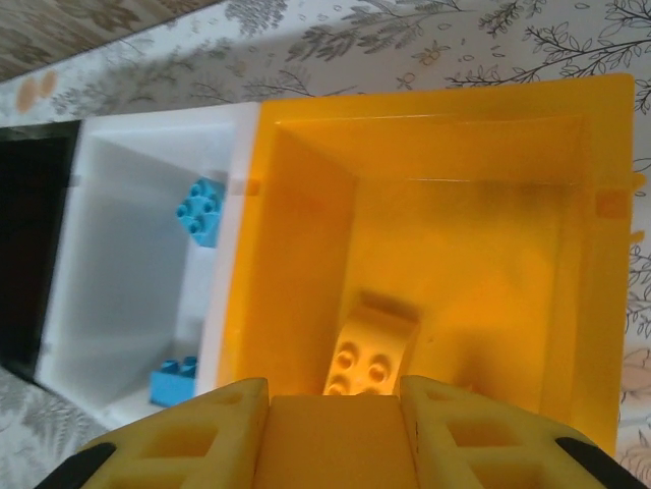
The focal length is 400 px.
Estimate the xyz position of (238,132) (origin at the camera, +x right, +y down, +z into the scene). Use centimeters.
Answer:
(-3.6, -4.5, 16.0)

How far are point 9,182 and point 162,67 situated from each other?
13.9 cm

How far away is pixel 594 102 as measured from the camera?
0.342ft

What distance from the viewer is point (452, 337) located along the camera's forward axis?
184mm

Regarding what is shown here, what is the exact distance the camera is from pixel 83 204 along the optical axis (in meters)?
0.209

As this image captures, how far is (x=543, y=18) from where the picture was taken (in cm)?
18.4

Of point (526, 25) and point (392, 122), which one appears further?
point (526, 25)

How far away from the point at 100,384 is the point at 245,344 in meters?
0.130

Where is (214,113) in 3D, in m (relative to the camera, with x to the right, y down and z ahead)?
(-0.049, -0.055, 0.168)

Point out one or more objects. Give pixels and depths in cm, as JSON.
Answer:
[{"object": "orange container", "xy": [306, 256], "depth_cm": 17.9}, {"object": "orange brick", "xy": [368, 351], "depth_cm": 18.1}]

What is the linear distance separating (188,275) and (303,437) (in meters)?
0.212

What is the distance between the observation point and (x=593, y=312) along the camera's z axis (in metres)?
0.100

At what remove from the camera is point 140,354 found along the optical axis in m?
0.246

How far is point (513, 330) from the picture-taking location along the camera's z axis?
17.3 centimetres

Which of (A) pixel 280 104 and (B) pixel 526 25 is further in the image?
(B) pixel 526 25

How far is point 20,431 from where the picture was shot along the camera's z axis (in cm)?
34.7

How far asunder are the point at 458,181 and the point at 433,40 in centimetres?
8.0

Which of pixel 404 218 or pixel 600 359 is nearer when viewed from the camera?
pixel 600 359
